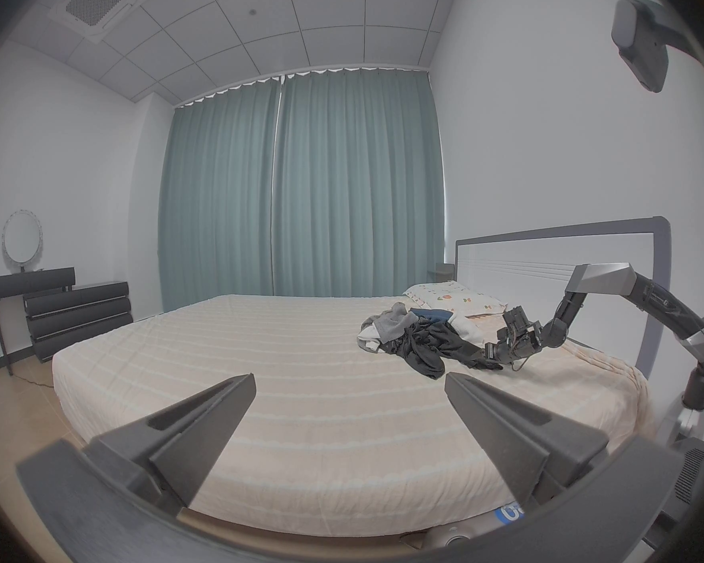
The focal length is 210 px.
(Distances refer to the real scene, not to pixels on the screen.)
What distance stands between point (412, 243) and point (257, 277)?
5.173ft

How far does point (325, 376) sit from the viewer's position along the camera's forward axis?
0.544m

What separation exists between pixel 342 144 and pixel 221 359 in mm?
2046

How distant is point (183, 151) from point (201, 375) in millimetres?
2843

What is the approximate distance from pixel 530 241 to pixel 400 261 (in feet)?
4.052

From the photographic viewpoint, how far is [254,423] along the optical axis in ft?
1.146

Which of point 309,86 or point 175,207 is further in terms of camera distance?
point 175,207

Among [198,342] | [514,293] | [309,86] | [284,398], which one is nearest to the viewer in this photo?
[284,398]

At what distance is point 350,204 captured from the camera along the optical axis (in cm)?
188.6

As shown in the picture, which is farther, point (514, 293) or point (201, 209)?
point (201, 209)

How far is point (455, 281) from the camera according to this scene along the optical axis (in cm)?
160.4

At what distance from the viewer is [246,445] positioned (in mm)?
289

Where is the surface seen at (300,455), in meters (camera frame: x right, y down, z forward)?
(-0.088, 0.300, 0.287)

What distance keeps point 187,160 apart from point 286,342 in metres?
2.640

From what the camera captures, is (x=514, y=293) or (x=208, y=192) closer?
(x=514, y=293)

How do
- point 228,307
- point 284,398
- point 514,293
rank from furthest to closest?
point 228,307 > point 514,293 > point 284,398

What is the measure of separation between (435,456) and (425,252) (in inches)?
73.10

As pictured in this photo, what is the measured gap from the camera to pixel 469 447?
0.916 feet

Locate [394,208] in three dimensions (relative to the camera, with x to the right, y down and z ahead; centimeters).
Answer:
(40.4, -68.9, 188.6)

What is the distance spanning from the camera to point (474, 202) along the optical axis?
1.312 metres

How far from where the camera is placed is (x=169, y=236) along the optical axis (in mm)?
1967

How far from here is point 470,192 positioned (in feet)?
4.391

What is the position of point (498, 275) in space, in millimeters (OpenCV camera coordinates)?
(843, -31, 1049)
